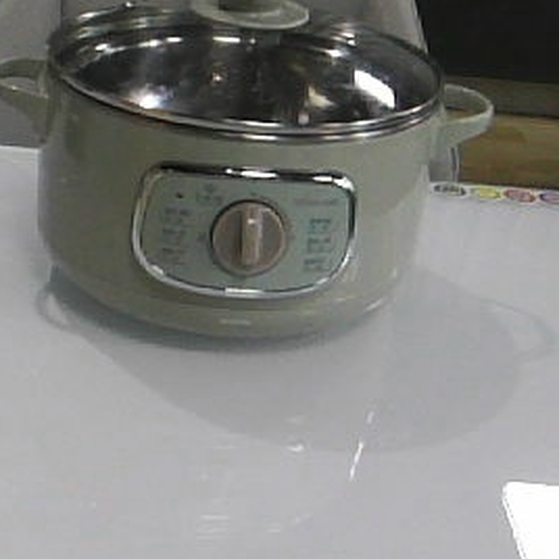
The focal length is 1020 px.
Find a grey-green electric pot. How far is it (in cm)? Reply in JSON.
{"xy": [240, 138], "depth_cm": 52.5}
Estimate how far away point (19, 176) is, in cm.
79.7
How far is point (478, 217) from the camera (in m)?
0.80
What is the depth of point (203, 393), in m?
0.57
